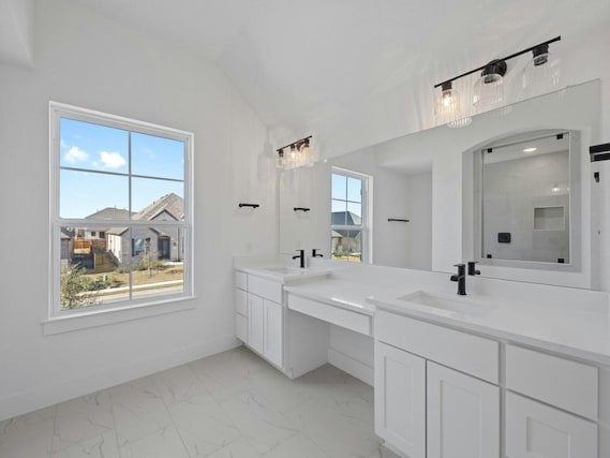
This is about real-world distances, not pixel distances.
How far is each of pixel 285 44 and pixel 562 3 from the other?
1865 mm

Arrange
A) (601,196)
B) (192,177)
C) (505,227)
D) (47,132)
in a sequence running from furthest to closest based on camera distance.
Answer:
(192,177) → (47,132) → (505,227) → (601,196)

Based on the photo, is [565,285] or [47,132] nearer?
[565,285]

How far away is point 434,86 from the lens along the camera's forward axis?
74.8 inches

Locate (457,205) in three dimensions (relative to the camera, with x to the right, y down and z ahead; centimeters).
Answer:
(102, -16, 184)

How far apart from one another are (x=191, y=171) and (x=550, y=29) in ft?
9.30

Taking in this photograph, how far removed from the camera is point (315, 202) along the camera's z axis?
2881 mm

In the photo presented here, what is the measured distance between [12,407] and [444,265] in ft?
10.3

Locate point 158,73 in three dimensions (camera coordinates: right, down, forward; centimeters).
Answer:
(-136, -144, 259)

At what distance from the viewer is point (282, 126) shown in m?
3.14

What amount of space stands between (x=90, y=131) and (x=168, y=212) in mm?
896

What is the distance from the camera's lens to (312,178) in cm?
292

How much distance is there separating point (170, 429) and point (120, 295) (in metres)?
1.25

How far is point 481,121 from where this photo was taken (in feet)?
5.62

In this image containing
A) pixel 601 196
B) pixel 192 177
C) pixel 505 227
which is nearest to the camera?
pixel 601 196

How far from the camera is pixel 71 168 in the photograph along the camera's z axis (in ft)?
7.48

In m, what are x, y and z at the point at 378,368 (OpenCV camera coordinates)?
(0.42, 0.79, 1.56)

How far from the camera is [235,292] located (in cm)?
306

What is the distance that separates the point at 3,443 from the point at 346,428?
212 centimetres

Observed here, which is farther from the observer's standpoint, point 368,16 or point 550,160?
point 368,16

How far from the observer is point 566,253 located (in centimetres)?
144

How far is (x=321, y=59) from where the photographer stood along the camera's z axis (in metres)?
2.37

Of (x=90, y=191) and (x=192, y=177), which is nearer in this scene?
(x=90, y=191)
